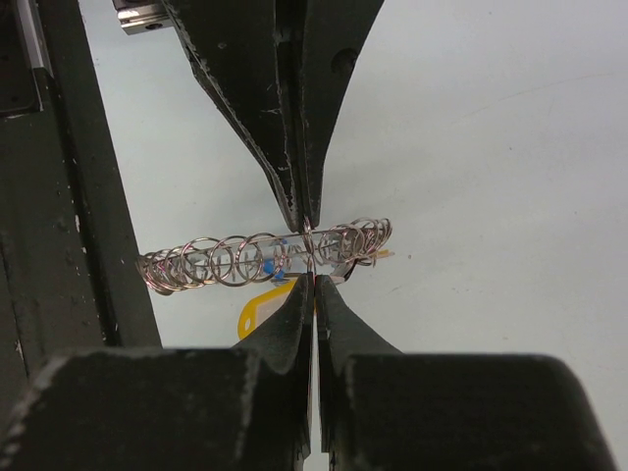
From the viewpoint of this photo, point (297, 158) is 13.3 cm away.
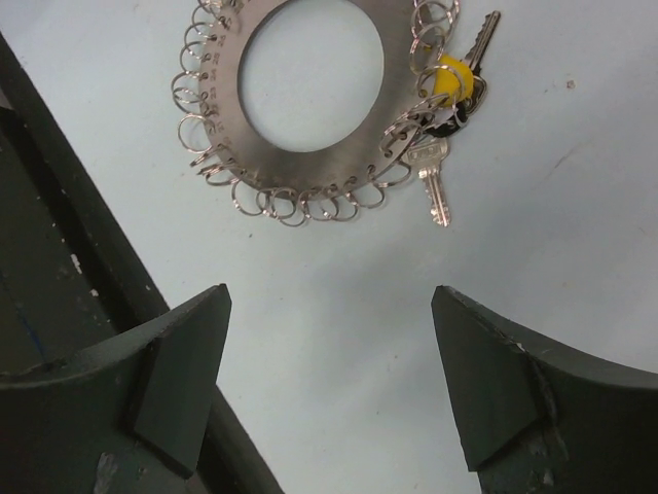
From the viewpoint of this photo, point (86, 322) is 26.6 cm away.
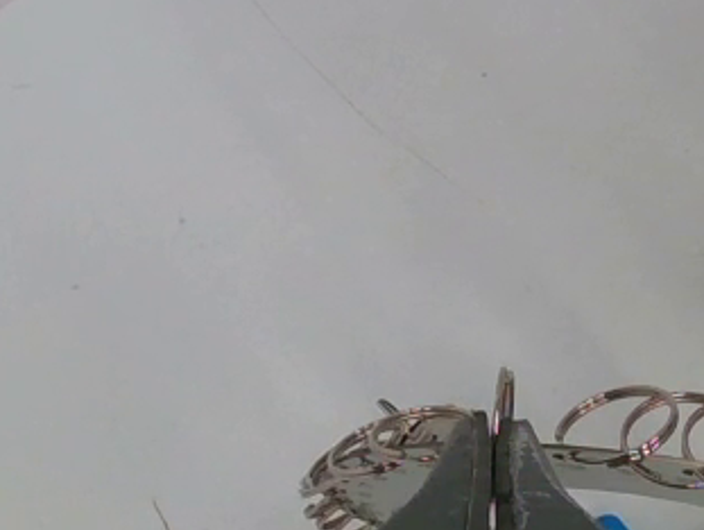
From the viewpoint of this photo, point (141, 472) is 42.3 cm away.
